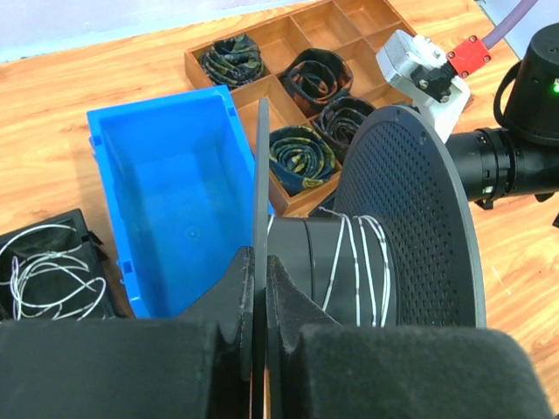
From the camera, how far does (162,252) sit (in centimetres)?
44.9

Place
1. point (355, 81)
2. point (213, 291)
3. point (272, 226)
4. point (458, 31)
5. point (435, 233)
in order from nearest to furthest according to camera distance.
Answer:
point (213, 291) < point (435, 233) < point (272, 226) < point (355, 81) < point (458, 31)

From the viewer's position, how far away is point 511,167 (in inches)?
11.28

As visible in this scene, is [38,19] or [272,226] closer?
[272,226]

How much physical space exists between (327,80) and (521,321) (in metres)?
0.418

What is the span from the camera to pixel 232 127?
405 millimetres

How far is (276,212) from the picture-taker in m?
0.496

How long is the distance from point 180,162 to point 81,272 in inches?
7.16

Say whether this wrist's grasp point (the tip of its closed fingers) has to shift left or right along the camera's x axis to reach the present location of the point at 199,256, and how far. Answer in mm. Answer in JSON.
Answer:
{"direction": "left", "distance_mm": 91}

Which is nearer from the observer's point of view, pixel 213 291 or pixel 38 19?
pixel 213 291

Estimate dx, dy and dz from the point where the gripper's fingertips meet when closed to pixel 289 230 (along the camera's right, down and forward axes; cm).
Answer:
(1.2, -1.0, 3.0)

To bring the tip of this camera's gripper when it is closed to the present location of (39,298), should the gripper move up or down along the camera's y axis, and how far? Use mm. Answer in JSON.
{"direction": "down", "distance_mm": 79}

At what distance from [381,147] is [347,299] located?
0.073 m

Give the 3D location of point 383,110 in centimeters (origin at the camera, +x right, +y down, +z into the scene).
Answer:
(4.9, -4.7, 18.0)

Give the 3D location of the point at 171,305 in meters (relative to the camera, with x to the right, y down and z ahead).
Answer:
(-0.125, 0.112, 0.429)

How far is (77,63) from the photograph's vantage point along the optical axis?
525 mm

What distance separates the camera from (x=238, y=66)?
0.496 m

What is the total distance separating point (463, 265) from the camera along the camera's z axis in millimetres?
118

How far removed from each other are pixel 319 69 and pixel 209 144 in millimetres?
186

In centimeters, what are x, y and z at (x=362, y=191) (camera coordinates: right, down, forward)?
(4.3, -0.9, 20.1)

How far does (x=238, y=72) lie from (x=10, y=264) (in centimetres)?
35.1

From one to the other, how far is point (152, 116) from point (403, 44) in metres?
0.272

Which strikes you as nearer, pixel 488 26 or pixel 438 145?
pixel 438 145

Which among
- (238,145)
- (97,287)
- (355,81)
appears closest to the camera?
(97,287)

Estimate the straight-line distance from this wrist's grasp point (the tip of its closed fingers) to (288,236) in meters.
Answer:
0.030

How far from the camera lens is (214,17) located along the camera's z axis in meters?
0.604

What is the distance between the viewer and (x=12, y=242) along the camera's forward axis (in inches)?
13.87
